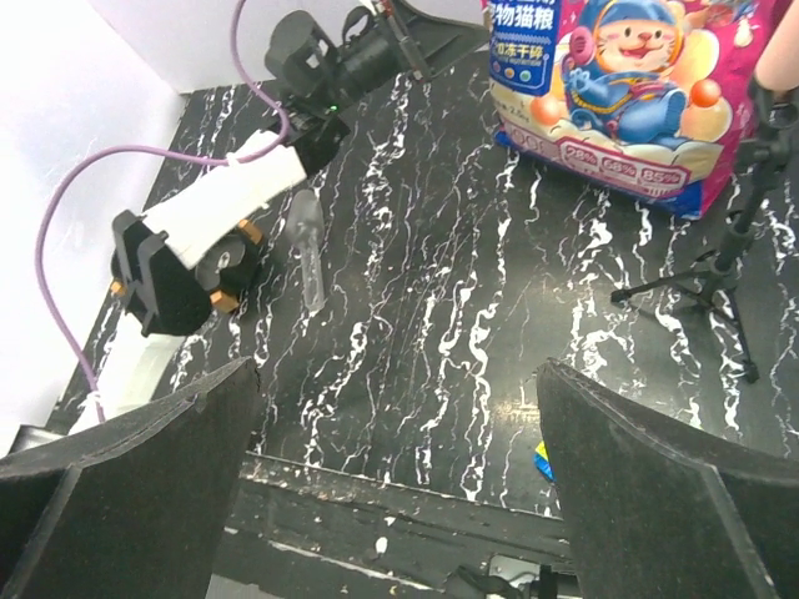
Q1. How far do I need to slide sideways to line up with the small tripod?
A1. right: 248 millimetres

